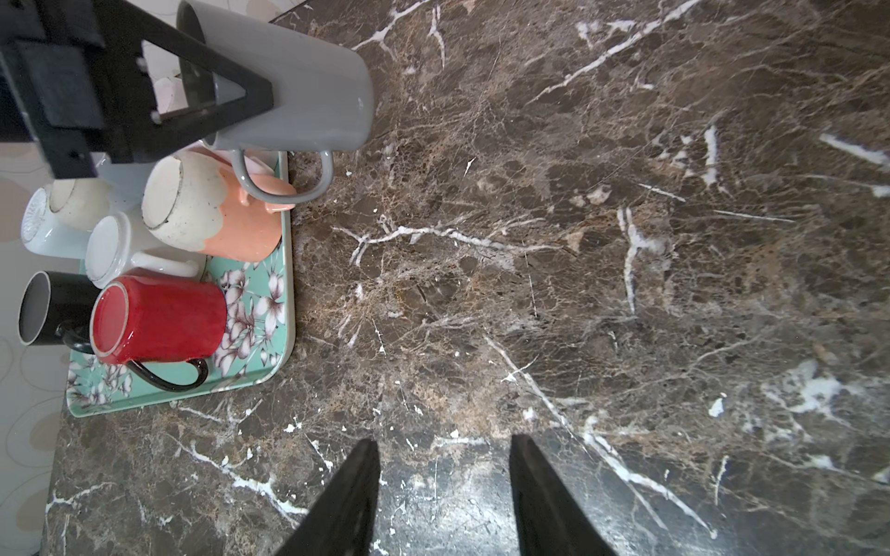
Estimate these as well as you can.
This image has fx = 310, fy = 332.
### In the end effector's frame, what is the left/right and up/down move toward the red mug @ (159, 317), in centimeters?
The in-plane displacement from the gripper axis to the red mug @ (159, 317) amounts to 28.3 cm to the left and 8.8 cm down.

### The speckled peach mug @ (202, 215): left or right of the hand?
The side of the gripper that the speckled peach mug @ (202, 215) is on is the left.

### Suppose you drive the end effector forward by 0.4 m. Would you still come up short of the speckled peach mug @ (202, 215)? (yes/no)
No

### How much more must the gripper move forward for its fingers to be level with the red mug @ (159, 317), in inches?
Moving straight along its axis, the tool tip reaches the level of the red mug @ (159, 317) after 7.9 in.

